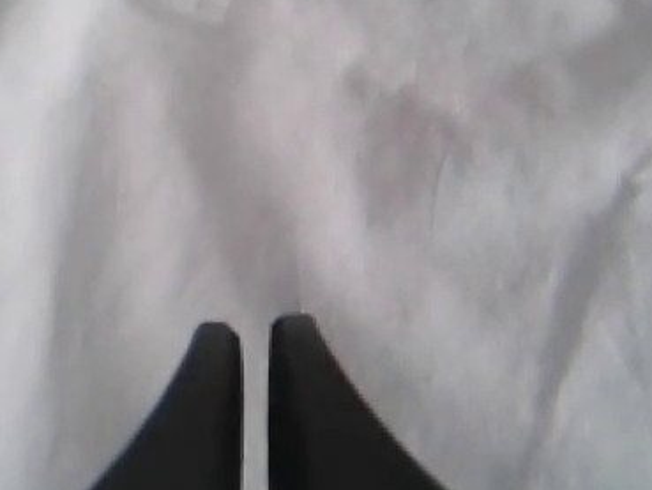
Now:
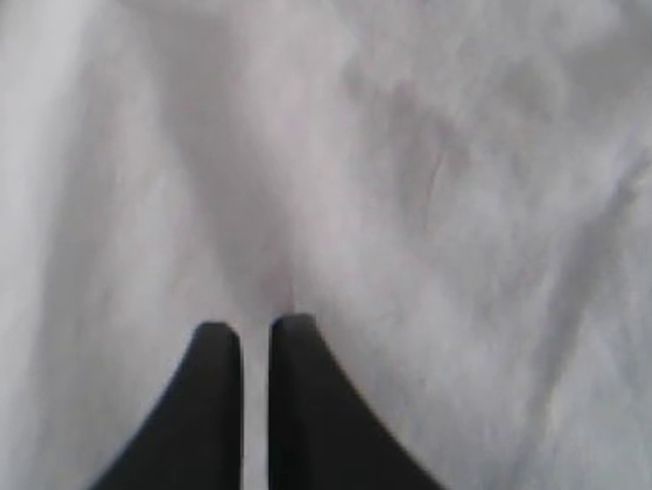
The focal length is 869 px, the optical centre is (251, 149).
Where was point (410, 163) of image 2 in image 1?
[415, 162]
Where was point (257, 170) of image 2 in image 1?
[262, 172]
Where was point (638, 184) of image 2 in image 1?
[642, 177]
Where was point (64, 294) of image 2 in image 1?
[75, 298]
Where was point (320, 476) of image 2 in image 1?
on the gripper
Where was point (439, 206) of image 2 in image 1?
[443, 204]
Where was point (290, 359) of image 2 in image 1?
on the gripper
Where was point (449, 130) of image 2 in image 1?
[453, 128]
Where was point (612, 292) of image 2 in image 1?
[617, 287]
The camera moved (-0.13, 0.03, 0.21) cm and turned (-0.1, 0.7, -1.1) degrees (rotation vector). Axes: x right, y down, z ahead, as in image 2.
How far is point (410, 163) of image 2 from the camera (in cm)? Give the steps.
Same point in image 1: (415, 162)
Lens distortion: small
Corrected for the turn = (415, 162) rotated by (0.1, -0.7, 1.1) degrees = (404, 163)
Parallax in x = 404 - 410 = -6 px, too small to triangulate
Depth by eye: about 20.4 cm
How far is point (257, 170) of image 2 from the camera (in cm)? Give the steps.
Same point in image 1: (262, 172)
Lens distortion: small
Corrected for the turn = (262, 172) rotated by (0.1, -0.7, 1.1) degrees = (251, 171)
Parallax in x = 251 - 257 = -6 px, too small to triangulate
Depth by eye: about 20.9 cm
